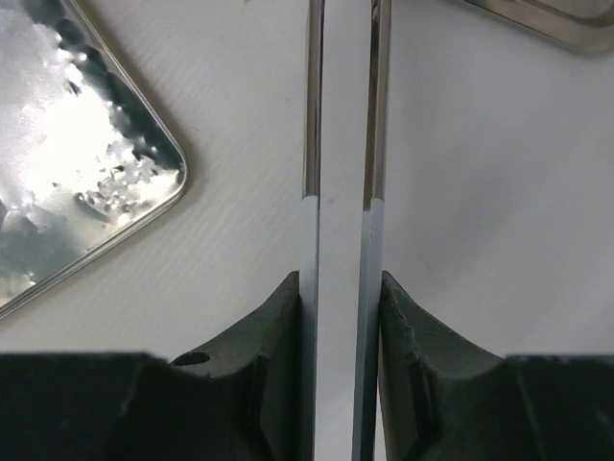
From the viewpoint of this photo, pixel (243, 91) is 21.1 centimetres away.
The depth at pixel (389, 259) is 22.2 centimetres.
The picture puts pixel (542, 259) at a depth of 22.3 centimetres.
